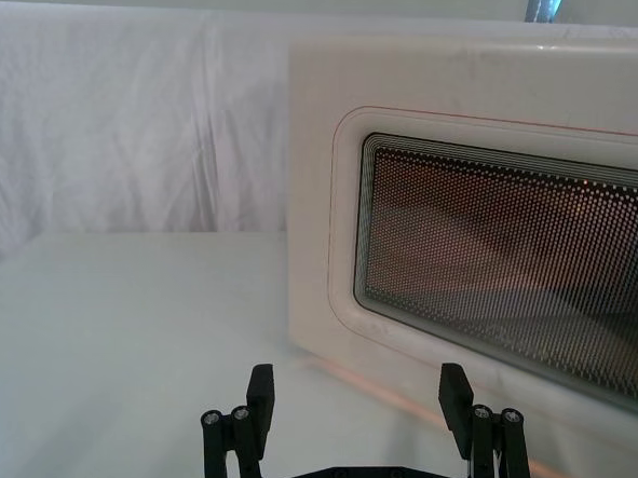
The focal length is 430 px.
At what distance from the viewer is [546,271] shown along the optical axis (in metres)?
0.229

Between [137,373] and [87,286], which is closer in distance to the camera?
[137,373]

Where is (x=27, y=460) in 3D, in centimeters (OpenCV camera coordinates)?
(-19.1, 14.5, 28.8)

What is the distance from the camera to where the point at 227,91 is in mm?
623

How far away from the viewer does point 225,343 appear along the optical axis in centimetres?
40.0

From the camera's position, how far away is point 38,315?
0.437 meters

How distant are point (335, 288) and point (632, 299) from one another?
0.180m

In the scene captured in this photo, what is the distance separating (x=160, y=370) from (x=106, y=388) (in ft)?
0.137

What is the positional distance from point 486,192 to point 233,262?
377mm

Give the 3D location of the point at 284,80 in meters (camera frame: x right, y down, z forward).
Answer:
(-0.050, -0.234, 0.625)

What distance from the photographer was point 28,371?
36.3cm

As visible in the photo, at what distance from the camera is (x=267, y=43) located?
1.979 ft

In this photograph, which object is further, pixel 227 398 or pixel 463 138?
pixel 227 398

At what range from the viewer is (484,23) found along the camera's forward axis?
0.624 metres

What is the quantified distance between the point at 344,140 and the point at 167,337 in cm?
26.1

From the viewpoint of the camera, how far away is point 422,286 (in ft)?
0.907

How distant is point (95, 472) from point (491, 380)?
25.7 centimetres

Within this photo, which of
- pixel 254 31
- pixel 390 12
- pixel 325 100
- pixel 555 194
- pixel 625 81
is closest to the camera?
pixel 625 81

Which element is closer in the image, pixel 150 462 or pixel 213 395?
pixel 150 462

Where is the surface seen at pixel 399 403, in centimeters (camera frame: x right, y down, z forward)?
(6.3, 12.7, 33.0)

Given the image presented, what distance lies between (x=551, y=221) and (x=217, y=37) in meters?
0.534

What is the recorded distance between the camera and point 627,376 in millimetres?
218

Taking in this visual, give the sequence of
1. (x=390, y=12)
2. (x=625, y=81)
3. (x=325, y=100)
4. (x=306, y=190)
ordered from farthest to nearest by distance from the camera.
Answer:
(x=390, y=12), (x=306, y=190), (x=325, y=100), (x=625, y=81)
